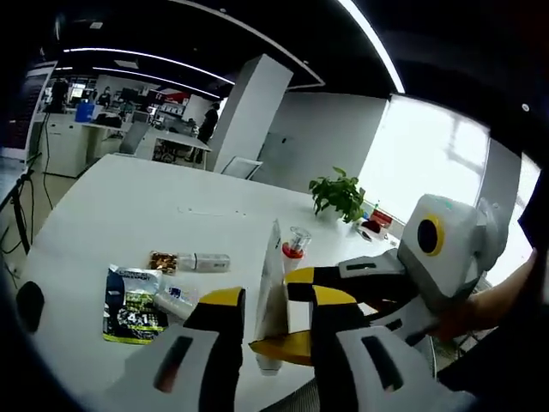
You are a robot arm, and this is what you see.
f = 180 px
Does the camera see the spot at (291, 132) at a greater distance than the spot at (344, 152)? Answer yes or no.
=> yes
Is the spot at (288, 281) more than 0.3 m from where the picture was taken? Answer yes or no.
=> no
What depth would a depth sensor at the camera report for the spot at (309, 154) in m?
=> approximately 3.23 m
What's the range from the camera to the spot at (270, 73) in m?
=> approximately 2.55 m
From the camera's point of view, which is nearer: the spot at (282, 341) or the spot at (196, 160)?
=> the spot at (282, 341)
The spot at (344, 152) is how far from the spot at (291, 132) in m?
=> approximately 1.38 m
